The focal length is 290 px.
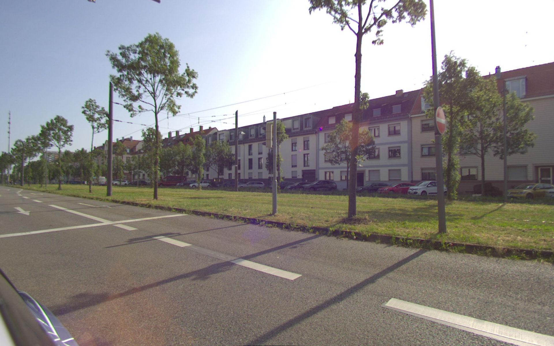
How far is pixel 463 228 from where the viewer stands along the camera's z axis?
6652 mm

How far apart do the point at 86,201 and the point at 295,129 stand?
37492mm

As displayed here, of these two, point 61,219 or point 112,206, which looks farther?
point 112,206

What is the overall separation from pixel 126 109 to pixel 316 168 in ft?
111

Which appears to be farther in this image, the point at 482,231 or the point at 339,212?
the point at 339,212

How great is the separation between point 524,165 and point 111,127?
3897cm

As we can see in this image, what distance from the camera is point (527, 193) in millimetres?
21377

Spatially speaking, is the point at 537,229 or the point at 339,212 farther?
the point at 339,212

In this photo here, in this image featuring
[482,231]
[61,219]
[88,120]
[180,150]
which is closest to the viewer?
[482,231]

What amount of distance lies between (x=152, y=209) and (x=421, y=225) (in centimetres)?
1147

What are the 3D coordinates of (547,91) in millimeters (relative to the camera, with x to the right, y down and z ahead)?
(27500, -7863, 28793)

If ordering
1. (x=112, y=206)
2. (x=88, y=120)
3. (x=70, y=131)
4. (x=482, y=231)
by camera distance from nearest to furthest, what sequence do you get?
(x=482, y=231) → (x=112, y=206) → (x=88, y=120) → (x=70, y=131)

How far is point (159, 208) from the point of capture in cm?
1361

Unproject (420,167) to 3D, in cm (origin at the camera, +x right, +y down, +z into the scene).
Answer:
(1870, -51, 3642)

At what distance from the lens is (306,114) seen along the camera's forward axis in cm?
5591

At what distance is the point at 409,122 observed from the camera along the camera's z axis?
37.4 meters

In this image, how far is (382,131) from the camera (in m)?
39.9

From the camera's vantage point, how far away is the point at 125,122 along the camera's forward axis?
22491 millimetres

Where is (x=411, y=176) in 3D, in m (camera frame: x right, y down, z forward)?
(17.96, 0.49, 37.15)

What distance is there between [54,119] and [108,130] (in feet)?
63.6

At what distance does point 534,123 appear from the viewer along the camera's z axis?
29149 millimetres

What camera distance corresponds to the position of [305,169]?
1926 inches

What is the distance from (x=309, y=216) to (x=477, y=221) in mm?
4858
